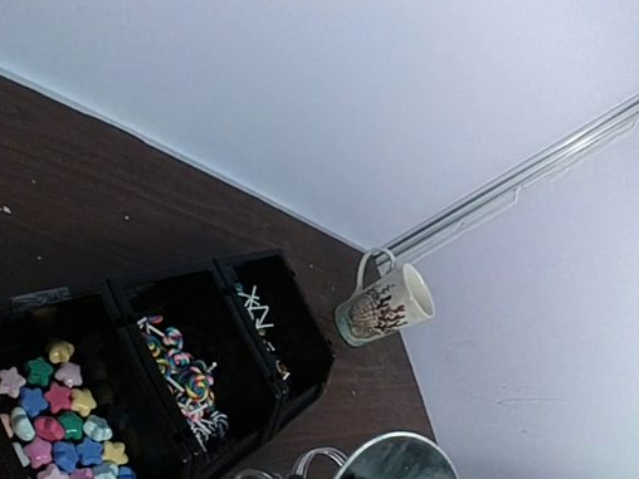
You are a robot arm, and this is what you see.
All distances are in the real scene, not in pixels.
Straight-line distance, point 62,76 to point 298,22: 29 centimetres.
Point 291,14 and point 616,273 are 71 centimetres apart.
Looking through the camera, point 616,273 is about 67 centimetres away.
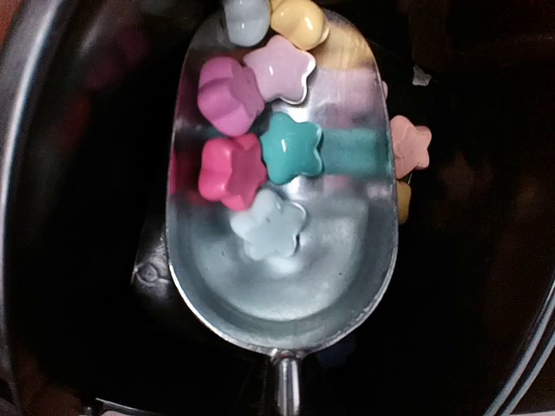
Straight-line distance, point 208,273 to point 313,228: 4 centimetres.
Point 204,254 and point 215,230 are 1 centimetre apart.
Looking through the camera, point 331,197 is about 11 centimetres away.
